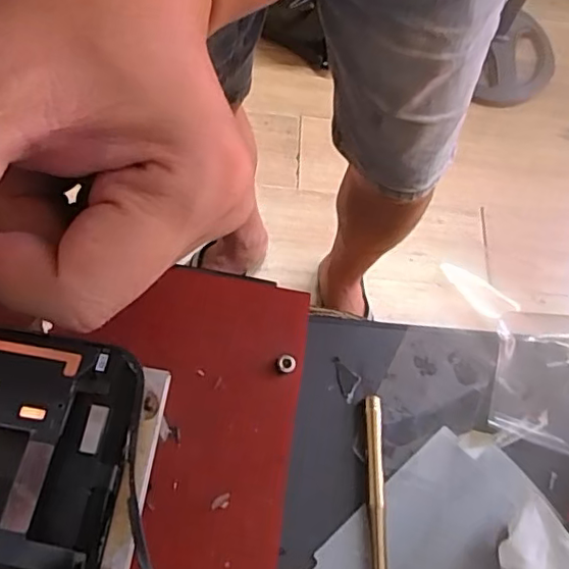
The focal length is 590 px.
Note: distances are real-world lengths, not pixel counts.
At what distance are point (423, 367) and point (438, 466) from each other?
0.05 m

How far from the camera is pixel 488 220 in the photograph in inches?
50.27

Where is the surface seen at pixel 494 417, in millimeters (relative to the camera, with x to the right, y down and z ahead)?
(102, 64, 295)

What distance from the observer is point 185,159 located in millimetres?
141

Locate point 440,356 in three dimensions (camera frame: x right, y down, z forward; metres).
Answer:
(0.079, 0.036, 0.305)

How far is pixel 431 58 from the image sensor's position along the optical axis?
1.727 feet

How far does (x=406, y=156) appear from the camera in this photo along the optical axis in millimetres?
620

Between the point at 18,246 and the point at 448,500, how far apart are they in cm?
21.8

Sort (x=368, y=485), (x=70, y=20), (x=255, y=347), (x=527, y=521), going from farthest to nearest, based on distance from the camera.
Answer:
(x=368, y=485) > (x=527, y=521) > (x=255, y=347) > (x=70, y=20)

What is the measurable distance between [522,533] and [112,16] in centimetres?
23.7

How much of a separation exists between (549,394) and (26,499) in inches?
10.34

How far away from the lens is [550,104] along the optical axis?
1.41 m

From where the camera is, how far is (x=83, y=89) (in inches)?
5.33

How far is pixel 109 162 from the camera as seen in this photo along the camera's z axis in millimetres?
142

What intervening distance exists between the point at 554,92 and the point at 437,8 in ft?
3.61

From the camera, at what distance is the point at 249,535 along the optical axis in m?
0.19

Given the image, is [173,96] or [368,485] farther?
[368,485]

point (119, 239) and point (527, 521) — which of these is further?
point (527, 521)

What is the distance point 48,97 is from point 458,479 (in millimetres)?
236

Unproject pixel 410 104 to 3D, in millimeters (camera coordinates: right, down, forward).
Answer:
(121, -177, 568)

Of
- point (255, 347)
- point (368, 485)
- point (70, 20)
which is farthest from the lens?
point (368, 485)

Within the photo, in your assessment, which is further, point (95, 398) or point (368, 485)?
point (368, 485)

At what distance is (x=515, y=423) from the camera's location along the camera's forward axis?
295 mm
